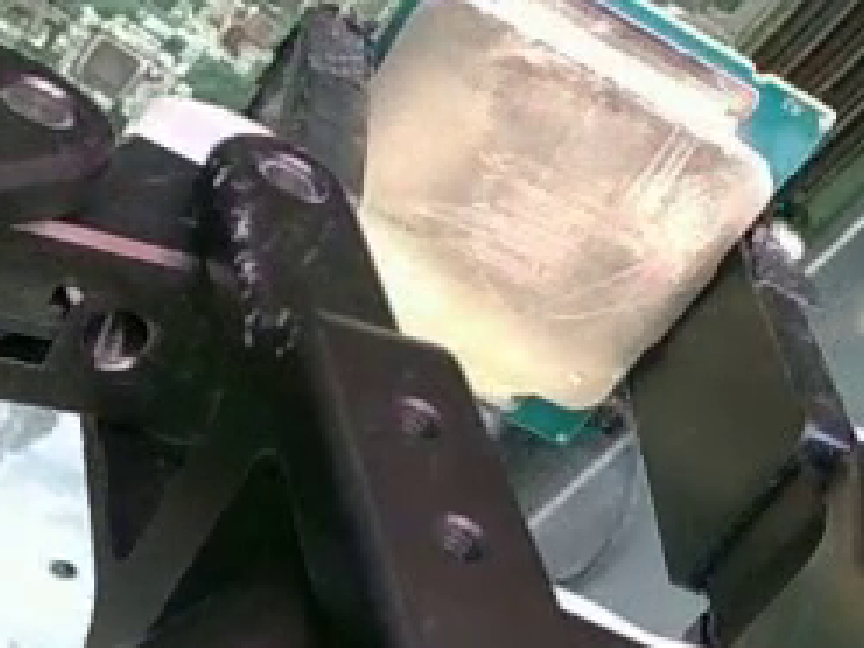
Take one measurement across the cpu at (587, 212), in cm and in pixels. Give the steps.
Physical size ≈ 4.2 cm
Opposite edges: (372, 83), (705, 283)
Size in the image = √((705 − 372)² + (283 − 83)²) = 388 px
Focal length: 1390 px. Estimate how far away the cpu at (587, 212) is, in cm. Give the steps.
Depth = focal length × physical size / size in the image = 1390 × 4.2 / 388 = 15.0 cm
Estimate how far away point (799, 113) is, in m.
0.141
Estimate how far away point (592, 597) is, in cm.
34.9
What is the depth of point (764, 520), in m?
0.125
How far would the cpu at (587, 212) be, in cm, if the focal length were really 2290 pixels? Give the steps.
Depth = focal length × physical size / size in the image = 2290 × 4.2 / 388 = 24.8 cm
